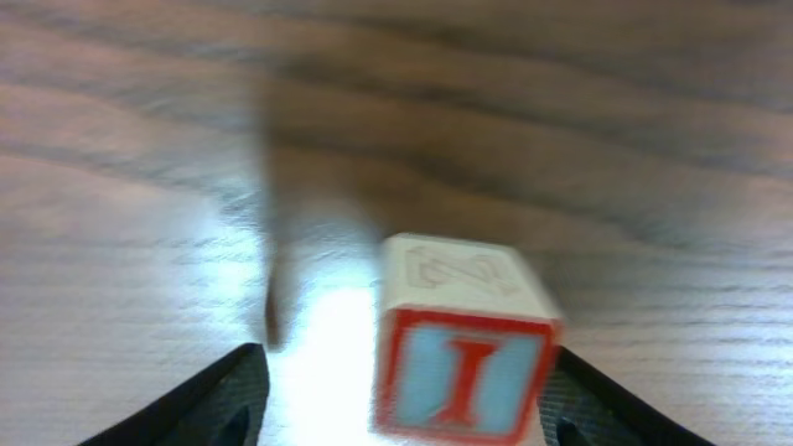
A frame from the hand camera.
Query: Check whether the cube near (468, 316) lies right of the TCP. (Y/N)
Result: Y
